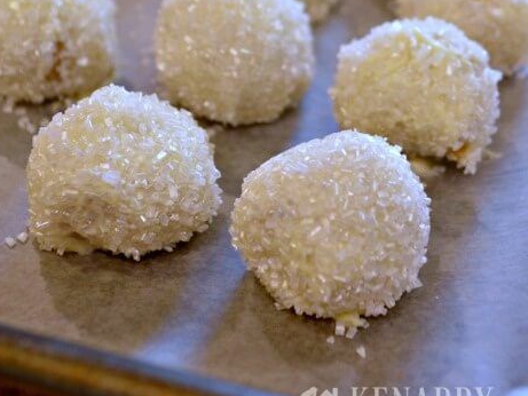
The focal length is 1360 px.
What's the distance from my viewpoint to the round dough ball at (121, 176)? 223 mm
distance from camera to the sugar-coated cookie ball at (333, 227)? 215 mm
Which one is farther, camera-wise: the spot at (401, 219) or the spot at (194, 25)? the spot at (194, 25)
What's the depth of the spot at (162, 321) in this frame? 221 mm
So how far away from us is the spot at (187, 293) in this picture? 226 mm
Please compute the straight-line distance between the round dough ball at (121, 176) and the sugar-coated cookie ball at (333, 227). 36 mm
